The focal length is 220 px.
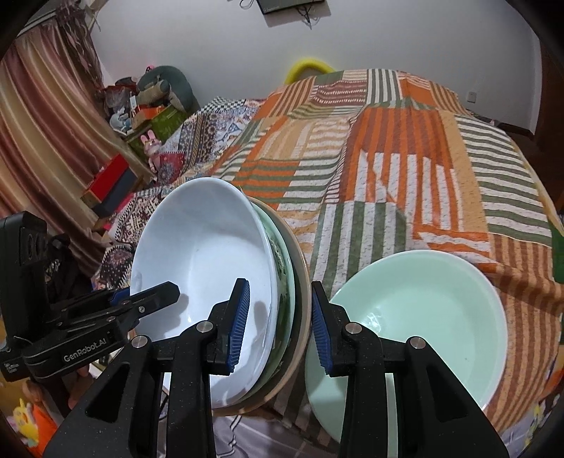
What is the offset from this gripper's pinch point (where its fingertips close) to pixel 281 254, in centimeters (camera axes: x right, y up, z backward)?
(0.1, 2.6, 1.8)

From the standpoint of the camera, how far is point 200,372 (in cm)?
5.5

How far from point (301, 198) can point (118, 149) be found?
1668 mm

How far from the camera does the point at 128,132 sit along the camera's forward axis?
121.9cm

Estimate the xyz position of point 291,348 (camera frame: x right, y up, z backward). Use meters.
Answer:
(0.008, -0.059, -0.102)

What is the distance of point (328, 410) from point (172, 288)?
15.9cm

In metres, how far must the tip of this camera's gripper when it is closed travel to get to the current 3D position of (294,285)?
0.023

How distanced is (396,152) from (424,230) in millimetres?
129

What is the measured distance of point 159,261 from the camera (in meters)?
0.164

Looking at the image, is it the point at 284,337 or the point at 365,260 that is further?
the point at 365,260

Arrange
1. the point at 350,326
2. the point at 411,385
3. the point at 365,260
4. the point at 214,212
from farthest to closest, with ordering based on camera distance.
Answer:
the point at 365,260, the point at 214,212, the point at 350,326, the point at 411,385

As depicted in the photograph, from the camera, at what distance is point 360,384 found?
1.97 inches

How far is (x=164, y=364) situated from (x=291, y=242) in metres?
0.089

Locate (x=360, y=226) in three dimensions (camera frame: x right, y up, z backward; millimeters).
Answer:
(87, 8, -212)

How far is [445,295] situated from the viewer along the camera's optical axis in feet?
0.480

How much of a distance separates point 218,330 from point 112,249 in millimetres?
721

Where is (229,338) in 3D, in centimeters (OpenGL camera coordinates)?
(-1.8, -3.9, -7.5)

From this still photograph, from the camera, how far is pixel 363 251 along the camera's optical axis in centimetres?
20.2

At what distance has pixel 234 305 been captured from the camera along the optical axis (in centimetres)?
9.3

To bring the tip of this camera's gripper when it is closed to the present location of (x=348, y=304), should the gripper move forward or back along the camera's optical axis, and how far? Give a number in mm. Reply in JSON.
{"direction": "forward", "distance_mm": 43}

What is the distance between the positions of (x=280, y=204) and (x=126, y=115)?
1.753 meters

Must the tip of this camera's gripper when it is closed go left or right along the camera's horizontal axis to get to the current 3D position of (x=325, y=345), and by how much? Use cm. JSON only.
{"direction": "right", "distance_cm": 1.8}

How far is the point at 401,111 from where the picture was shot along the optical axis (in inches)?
12.14

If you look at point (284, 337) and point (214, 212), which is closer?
point (284, 337)

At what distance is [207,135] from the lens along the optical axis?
83.9 cm

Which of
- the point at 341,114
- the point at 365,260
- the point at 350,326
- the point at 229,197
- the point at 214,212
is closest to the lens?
the point at 350,326

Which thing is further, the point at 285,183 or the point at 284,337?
the point at 285,183
